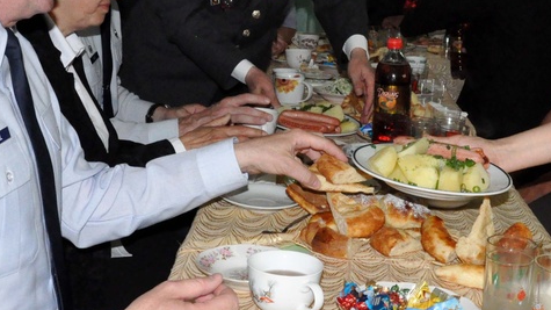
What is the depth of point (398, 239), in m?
1.861
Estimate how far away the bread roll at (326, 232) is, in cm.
183.0
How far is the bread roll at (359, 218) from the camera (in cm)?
189.1
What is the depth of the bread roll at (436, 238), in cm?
182.3
